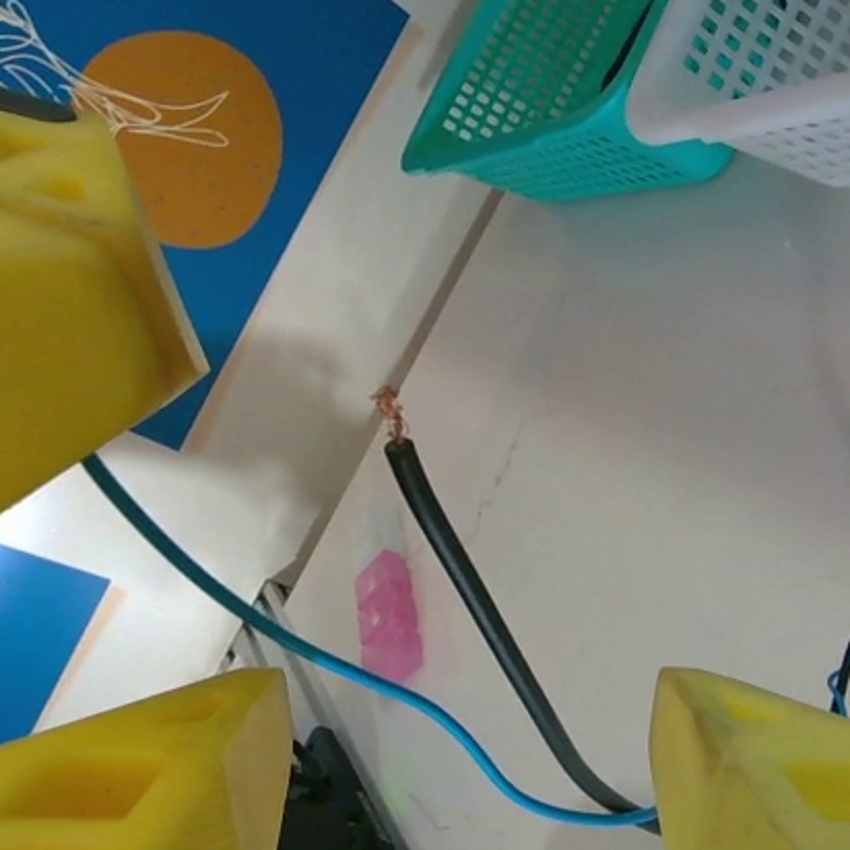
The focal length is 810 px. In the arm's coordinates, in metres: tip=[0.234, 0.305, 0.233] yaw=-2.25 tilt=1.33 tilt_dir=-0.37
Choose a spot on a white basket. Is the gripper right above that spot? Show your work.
White basket: pixel (846, 52)
Where the gripper would land: (471, 708)
Error right in the picture ≈ 0.052 m
Error up in the picture ≈ 0.353 m
Picture right, in the arm's axes = (cos(yaw), sin(yaw)) = (cos(-2.25), sin(-2.25)) = (-0.628, -0.778)
Picture up, in the arm's axes = (-sin(yaw), cos(yaw)) = (0.778, -0.628)
Move = error right × picture right + error up × picture up = 0.052 × (-0.628, -0.778) + 0.353 × (0.778, -0.628) = (0.242, -0.262) m
Goal = tip + move = (0.234, 0.305) + (0.242, -0.262) = (0.476, 0.043) m
Distance to move = √(0.242² + (-0.262)²) = 0.357 m
Lined up (within 0.02 m)? 0.357 ≥ 0.02, so no
